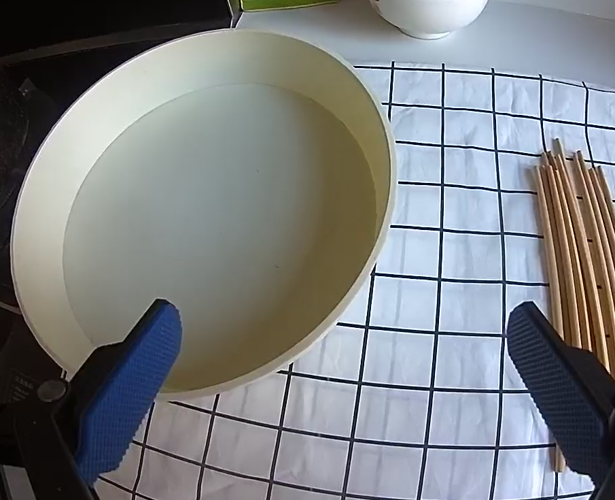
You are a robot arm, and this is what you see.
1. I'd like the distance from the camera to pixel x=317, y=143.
0.318 metres
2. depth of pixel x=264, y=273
0.280 metres
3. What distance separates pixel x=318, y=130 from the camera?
0.323 metres
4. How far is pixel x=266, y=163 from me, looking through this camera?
0.317 metres
